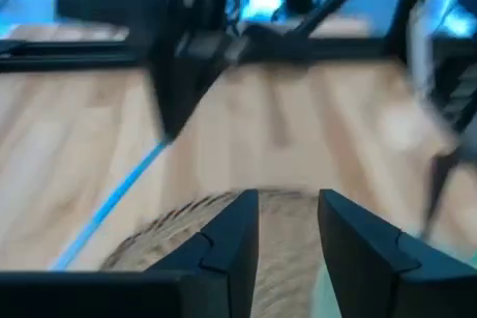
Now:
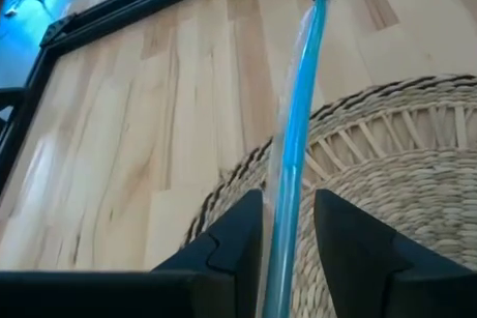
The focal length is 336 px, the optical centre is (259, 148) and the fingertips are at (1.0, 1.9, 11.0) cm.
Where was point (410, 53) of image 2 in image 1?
[292, 171]
